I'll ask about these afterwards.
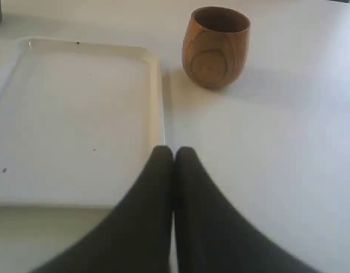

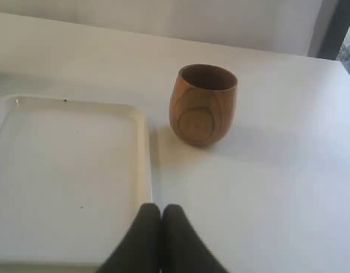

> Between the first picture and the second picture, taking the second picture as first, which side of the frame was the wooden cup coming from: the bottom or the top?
the bottom
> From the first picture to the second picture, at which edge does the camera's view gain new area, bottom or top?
top
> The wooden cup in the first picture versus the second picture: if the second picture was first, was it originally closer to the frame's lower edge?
yes
